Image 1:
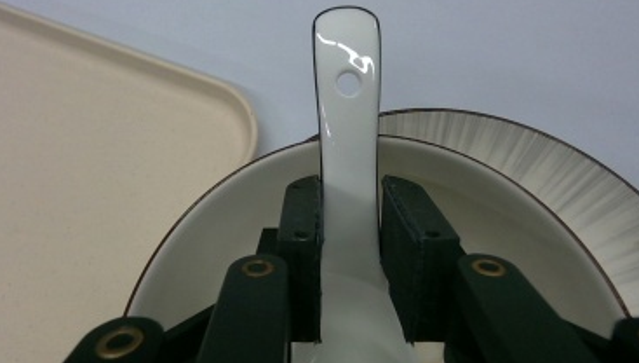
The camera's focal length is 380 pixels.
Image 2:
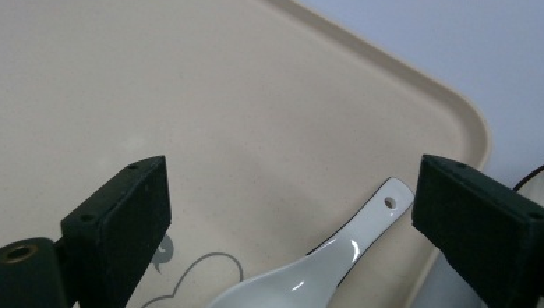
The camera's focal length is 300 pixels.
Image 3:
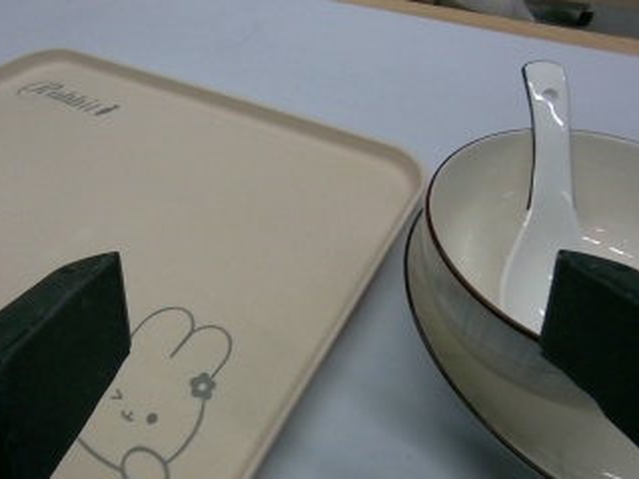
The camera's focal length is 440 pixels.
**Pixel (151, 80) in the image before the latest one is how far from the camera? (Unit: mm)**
191 millimeters, roughly.

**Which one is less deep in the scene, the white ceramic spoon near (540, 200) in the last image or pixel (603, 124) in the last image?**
The white ceramic spoon near (540, 200) in the last image is nearer.

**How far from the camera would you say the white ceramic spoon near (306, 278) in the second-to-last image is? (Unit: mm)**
Its depth is about 139 millimeters.

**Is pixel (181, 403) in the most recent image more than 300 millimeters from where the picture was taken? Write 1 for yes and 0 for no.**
0

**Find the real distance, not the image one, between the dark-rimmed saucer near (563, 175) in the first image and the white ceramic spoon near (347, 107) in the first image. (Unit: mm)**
About 110 millimeters, straight-line.

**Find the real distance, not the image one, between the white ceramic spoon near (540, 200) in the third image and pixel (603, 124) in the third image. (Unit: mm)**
Roughly 181 millimeters.

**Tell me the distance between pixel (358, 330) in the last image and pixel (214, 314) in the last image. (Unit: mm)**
I get 68 millimeters.

